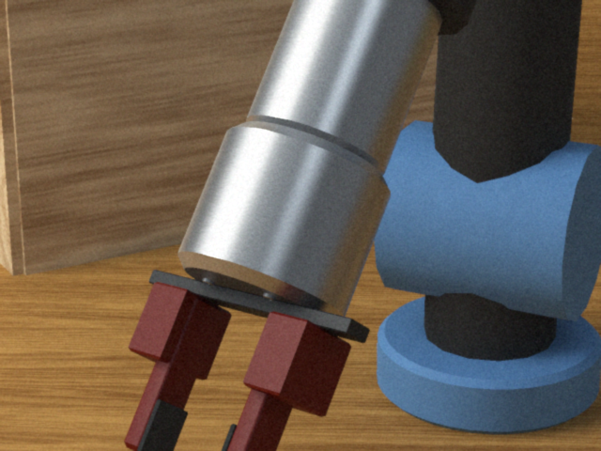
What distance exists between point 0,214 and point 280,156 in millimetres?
575

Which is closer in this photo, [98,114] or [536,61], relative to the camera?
[536,61]

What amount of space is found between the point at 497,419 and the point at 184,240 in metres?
0.352

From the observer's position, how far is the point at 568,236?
0.898 meters

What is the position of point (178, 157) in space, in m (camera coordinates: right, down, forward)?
(-0.088, -0.049, 1.185)

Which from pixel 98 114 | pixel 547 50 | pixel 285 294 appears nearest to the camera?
pixel 285 294

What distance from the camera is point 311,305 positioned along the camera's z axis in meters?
0.618

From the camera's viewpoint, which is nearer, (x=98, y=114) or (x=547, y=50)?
(x=547, y=50)

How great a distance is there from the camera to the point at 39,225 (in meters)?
1.149

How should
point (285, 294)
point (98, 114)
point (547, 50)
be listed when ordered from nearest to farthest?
point (285, 294) → point (547, 50) → point (98, 114)

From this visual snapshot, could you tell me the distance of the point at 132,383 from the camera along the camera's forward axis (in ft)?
3.282

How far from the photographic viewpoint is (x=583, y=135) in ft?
4.733

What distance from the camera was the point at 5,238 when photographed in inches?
45.47

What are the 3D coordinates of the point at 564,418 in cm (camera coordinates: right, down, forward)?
(15.3, 11.1, 94.6)

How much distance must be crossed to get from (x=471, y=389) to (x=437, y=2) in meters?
0.333

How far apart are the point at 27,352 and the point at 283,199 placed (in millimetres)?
468

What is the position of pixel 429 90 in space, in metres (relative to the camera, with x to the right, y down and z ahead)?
(0.101, -0.105, 1.275)

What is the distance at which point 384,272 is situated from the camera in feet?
3.125

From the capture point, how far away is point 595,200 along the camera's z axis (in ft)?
3.103

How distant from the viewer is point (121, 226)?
118.1 centimetres

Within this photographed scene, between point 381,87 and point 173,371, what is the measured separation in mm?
138

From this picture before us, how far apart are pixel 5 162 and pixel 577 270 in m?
0.415
